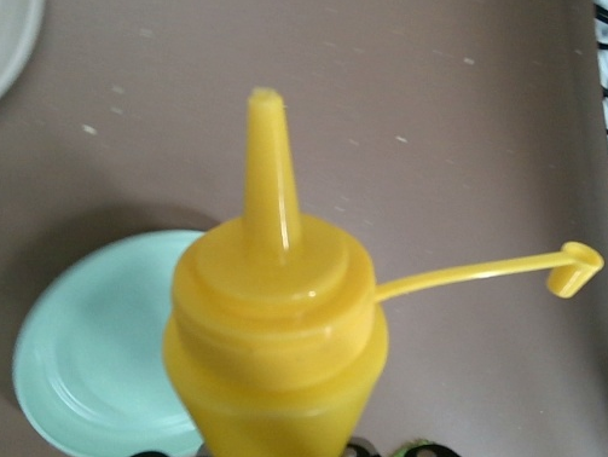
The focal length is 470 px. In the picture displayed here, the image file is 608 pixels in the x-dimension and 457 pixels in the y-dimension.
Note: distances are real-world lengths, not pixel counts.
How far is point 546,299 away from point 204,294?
23.63 inches

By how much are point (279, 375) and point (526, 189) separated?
470 mm

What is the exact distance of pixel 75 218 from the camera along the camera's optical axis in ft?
0.99

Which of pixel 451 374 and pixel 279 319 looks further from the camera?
pixel 451 374

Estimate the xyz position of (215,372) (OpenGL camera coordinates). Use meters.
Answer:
(-0.017, -0.028, -0.090)

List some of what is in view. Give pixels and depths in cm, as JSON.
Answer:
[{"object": "yellow squeeze bottle", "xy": [273, 342], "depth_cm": 8.8}]

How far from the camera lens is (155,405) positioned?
373 millimetres

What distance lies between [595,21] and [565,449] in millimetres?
707

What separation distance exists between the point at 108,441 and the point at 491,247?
0.41 m

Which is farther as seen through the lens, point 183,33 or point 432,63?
point 432,63

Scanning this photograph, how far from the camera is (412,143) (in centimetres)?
40.1

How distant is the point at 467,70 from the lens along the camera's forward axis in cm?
40.0

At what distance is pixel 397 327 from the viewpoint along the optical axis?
1.562 ft

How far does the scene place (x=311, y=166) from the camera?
0.37 m

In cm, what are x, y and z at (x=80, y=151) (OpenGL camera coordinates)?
(-13.7, 4.7, -29.1)

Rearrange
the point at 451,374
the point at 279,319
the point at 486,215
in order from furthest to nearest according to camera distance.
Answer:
the point at 451,374
the point at 486,215
the point at 279,319

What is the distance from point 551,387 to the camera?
0.68m

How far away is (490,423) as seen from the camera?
2.090 feet
